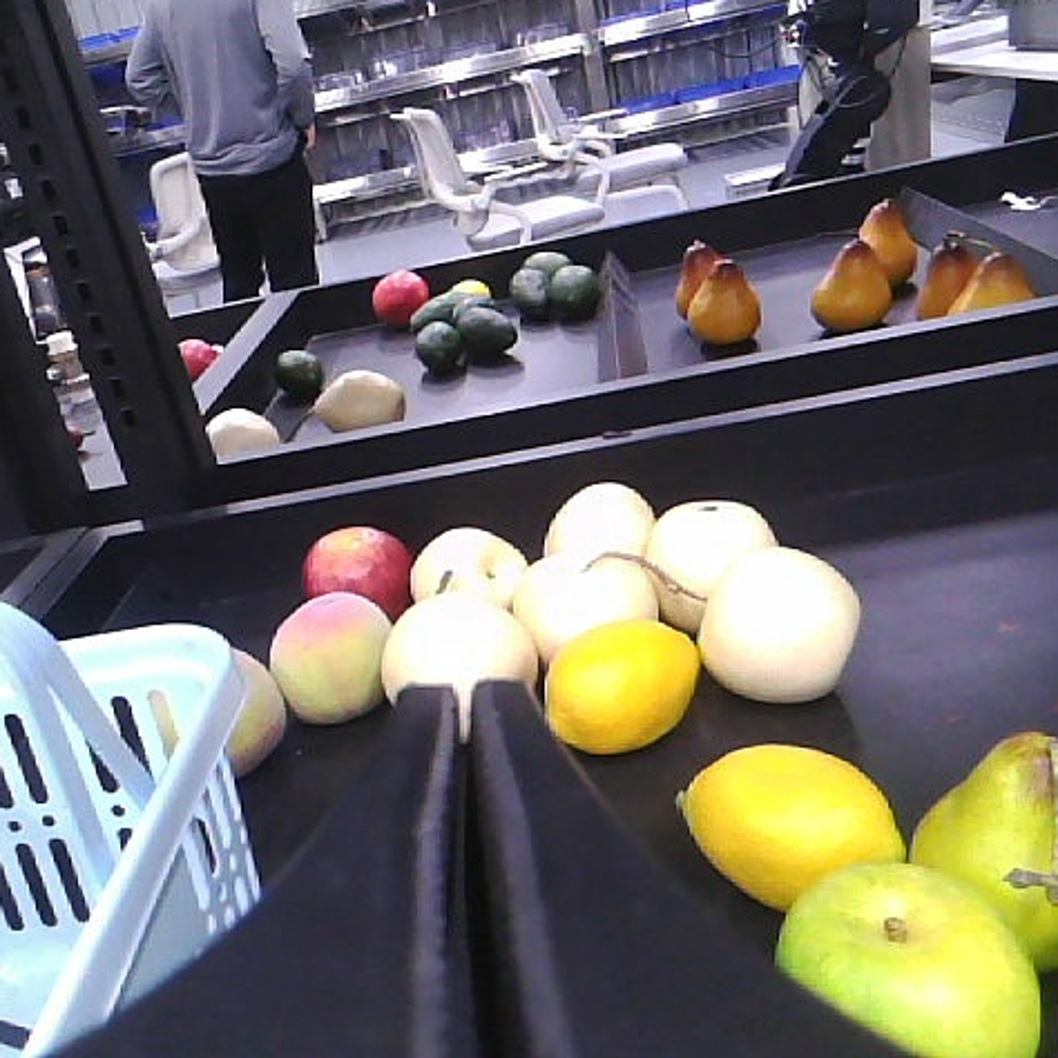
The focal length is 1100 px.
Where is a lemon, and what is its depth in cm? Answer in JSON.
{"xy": [621, 686], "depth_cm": 55.4}
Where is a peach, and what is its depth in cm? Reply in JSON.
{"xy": [331, 659], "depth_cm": 63.9}
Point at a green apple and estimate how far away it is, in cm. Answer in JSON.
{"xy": [911, 958], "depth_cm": 34.2}
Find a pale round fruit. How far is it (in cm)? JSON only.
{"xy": [460, 643], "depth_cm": 58.7}
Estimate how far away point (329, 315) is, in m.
1.597
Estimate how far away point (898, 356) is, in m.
0.867
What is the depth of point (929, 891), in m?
0.366
